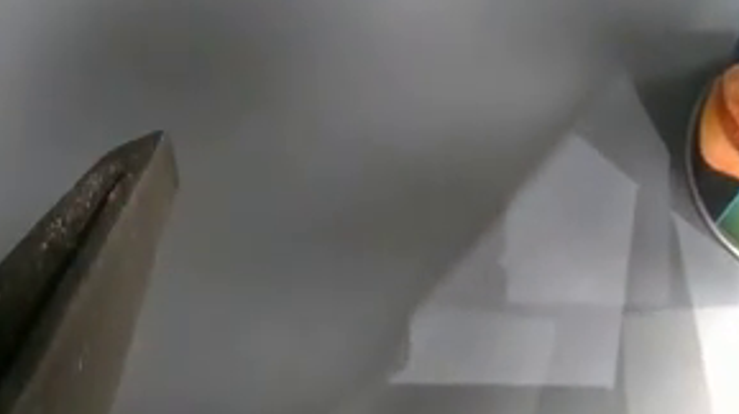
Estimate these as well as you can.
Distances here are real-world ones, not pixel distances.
- So how far is pixel (395, 88) from pixel (643, 397)? Tell me briefly.
- Looks like 8.3 cm.
- I'd like the distance from the camera to pixel (643, 397). Answer in a sentence.
- I'd say 16.1 cm.
- Quick one: depth of pixel (170, 356)? Answer in a sentence.
- That's 17.0 cm.
- Less than 9 cm from the camera: is that where pixel (395, 88) is? (yes/no)
- No.
- Tell me if pixel (8, 126) is farther away than pixel (412, 410). (yes/no)
- Yes.
- Estimate how far pixel (591, 228) lies from pixel (412, 410) in the physical scene. Answer in a sentence.
- It comes to 5.2 cm.
- Depth to pixel (591, 228), please. Tell me briefly.
- Close to 17.0 cm.
- Work out how far pixel (8, 126) is from pixel (170, 356). Tell me briefly.
- Looks like 6.6 cm.
